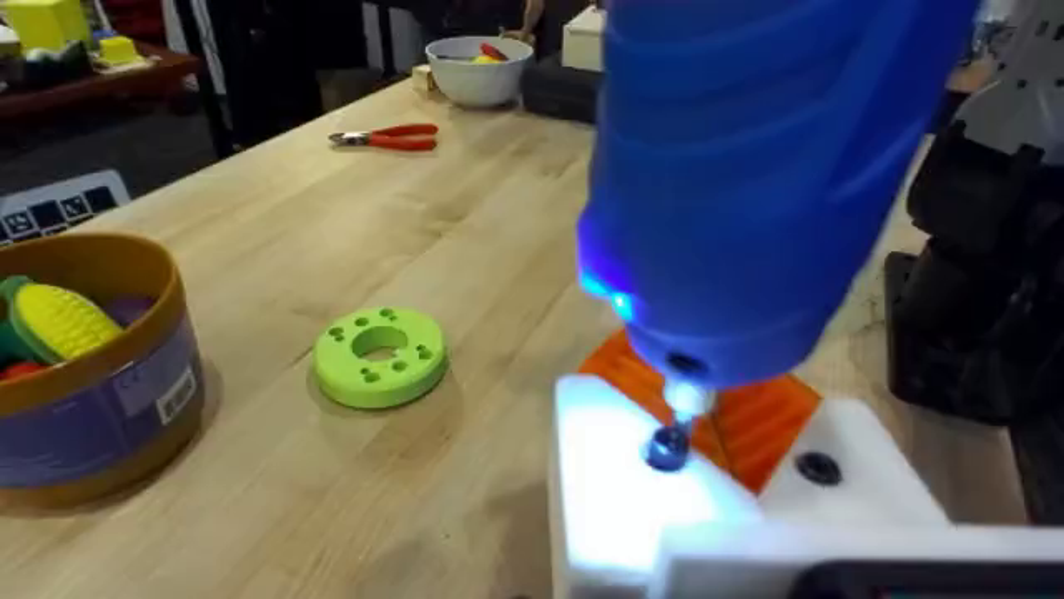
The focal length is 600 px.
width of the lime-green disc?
88 mm

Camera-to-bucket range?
289 mm

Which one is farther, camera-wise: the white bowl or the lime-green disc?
the white bowl

